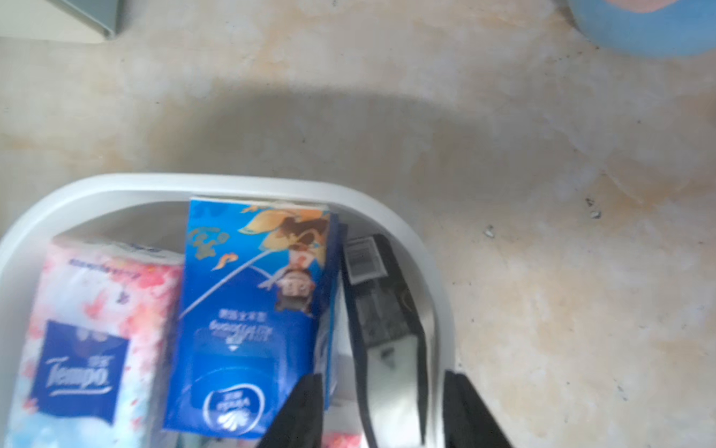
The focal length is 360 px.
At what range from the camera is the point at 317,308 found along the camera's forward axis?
0.399 feet

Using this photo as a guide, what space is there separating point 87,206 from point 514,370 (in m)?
0.20

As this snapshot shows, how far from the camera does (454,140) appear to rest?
0.595 ft

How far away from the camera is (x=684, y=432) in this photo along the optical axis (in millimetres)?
180

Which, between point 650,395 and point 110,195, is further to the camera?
point 650,395

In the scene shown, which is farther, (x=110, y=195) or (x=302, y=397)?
(x=110, y=195)

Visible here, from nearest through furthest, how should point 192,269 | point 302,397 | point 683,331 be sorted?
point 302,397 → point 192,269 → point 683,331

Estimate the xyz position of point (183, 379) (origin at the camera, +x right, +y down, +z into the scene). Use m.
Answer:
(-0.057, 0.047, 0.124)

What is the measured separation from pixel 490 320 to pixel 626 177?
0.316 feet

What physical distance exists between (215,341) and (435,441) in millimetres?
77

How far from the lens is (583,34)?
0.18m

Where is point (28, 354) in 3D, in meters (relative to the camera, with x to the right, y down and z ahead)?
(-0.108, 0.039, 0.125)

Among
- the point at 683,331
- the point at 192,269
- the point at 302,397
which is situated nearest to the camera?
the point at 302,397

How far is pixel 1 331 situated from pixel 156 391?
55 millimetres

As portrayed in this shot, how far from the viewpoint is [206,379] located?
123 mm

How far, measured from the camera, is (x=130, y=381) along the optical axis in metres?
0.12

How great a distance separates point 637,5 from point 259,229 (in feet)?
0.50

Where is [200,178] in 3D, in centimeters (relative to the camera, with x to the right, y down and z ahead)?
(-5.3, -1.5, 12.2)

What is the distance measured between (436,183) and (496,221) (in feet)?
0.11

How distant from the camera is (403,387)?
0.367 feet

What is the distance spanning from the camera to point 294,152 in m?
0.18

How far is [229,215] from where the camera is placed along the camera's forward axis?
0.405ft
